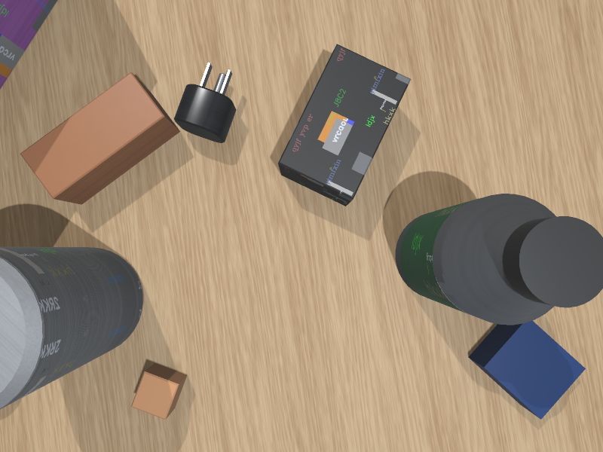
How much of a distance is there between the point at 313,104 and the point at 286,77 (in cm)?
5.6

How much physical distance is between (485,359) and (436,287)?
0.285 feet

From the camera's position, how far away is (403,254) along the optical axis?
274mm

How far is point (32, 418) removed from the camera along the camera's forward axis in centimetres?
29.4

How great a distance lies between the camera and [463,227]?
19.3 cm

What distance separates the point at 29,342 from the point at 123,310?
0.084m

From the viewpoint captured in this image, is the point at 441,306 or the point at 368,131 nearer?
the point at 368,131

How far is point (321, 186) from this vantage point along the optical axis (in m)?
0.265

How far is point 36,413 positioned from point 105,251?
11.1 cm

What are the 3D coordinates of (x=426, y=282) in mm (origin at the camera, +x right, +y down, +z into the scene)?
(62, 28, 236)

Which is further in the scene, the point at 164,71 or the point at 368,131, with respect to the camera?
the point at 164,71

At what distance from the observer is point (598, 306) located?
0.297 metres

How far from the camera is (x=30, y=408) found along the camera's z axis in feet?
0.965

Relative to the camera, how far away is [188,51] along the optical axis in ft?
1.000

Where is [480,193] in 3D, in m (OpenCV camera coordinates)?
(0.113, -0.021, 0.300)

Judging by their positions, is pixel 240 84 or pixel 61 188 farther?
pixel 240 84

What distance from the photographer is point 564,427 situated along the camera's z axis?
293 millimetres
